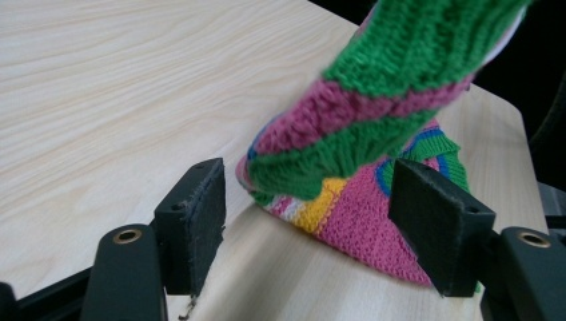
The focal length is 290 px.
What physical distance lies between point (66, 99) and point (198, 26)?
0.516 ft

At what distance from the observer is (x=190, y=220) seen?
0.070m

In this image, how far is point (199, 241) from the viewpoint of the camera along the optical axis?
0.253 ft

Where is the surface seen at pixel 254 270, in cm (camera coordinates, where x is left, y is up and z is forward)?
(1.4, -5.3, 13.9)

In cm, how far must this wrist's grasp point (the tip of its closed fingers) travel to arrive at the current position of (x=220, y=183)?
3.4

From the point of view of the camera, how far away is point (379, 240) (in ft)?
0.541

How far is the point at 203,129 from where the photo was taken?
0.635 ft

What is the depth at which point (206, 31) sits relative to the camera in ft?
0.939

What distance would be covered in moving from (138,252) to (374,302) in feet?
0.409

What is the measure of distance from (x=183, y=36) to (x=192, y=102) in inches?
3.84

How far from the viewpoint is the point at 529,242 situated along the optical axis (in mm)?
61

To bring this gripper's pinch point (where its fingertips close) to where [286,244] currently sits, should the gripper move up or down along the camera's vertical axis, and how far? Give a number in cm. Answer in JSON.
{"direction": "down", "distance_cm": 3.7}

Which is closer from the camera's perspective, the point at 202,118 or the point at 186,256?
the point at 186,256

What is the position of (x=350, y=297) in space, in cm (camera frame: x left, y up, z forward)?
(-3.3, -6.8, 14.3)

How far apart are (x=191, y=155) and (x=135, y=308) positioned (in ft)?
0.439

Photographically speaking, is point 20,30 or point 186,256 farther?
point 20,30

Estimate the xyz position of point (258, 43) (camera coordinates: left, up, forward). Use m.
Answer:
(0.026, 0.121, 0.300)

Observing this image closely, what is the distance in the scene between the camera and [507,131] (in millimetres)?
325

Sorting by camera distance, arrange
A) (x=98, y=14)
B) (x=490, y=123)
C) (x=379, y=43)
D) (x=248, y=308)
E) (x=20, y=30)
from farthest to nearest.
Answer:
(x=490, y=123) > (x=98, y=14) > (x=20, y=30) > (x=248, y=308) > (x=379, y=43)

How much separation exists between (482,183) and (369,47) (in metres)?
0.213

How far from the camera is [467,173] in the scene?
0.808 ft

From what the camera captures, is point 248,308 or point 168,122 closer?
point 248,308

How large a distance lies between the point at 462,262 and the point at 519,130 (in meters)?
0.362

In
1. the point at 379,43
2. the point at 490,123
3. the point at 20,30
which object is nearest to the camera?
the point at 379,43

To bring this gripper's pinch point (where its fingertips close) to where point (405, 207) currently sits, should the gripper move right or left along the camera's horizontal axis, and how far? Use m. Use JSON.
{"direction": "right", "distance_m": 0.030}

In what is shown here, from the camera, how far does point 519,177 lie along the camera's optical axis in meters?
0.265

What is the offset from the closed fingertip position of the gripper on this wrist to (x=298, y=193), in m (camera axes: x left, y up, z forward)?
(0.003, -0.007, 0.020)
